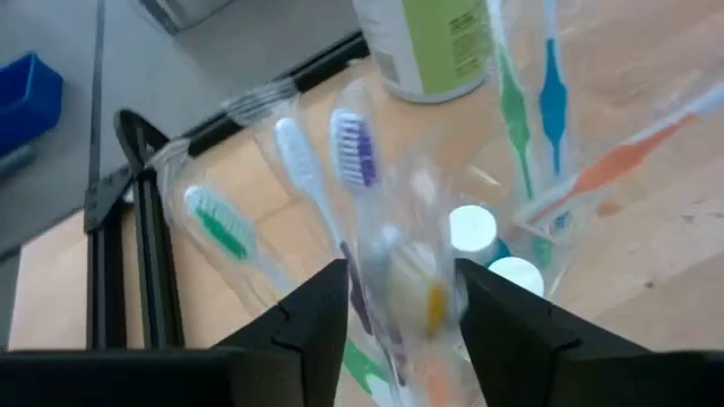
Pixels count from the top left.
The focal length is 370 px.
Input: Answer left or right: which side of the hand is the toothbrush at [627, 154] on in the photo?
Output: right
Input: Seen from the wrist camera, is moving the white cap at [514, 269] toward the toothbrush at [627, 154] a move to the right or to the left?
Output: right
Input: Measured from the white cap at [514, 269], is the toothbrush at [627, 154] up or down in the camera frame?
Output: up
